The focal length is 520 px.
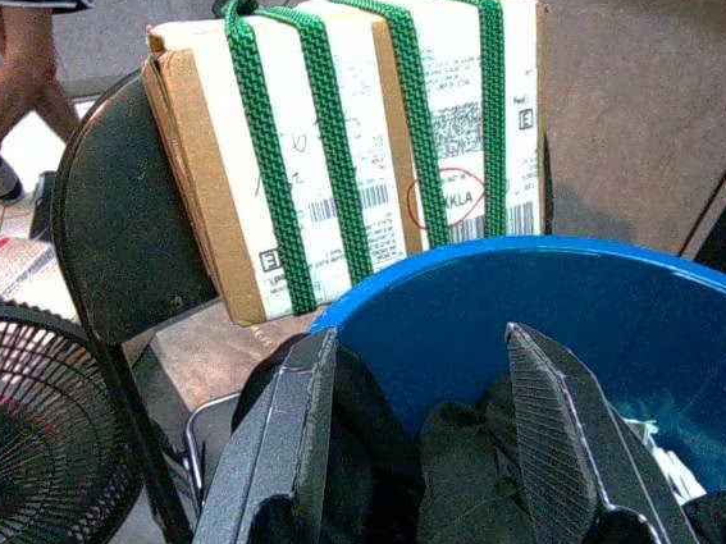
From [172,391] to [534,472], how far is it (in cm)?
100.5

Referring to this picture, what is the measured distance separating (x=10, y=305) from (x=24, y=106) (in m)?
0.913

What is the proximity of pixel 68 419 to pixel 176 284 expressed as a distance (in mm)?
228

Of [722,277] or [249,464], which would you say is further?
[722,277]

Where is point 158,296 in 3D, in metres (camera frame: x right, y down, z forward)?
(-0.153, 0.018, 0.392)

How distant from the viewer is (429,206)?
330mm

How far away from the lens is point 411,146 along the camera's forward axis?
31.5 centimetres

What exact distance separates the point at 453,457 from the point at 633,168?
1.079 ft

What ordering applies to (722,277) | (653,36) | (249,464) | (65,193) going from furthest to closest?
(653,36) > (65,193) > (722,277) > (249,464)

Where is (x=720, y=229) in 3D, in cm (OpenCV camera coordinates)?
(26.8, -3.2, 39.7)

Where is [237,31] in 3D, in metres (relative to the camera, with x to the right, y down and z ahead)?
(-0.062, -0.120, 0.264)

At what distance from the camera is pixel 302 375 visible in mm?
87

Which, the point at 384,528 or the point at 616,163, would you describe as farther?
the point at 616,163

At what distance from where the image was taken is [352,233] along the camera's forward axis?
314 mm

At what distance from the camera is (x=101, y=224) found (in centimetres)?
36.2

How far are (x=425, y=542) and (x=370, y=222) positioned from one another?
178mm

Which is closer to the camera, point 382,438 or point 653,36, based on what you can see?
point 382,438

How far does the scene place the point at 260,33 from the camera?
26.8 centimetres

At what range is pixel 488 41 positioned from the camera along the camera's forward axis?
31.5 centimetres

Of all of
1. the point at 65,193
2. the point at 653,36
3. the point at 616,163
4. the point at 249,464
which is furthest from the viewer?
the point at 616,163

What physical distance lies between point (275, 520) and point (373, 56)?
27.0 centimetres

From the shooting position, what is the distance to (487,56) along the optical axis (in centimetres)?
31.8

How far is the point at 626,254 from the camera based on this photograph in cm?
31.2
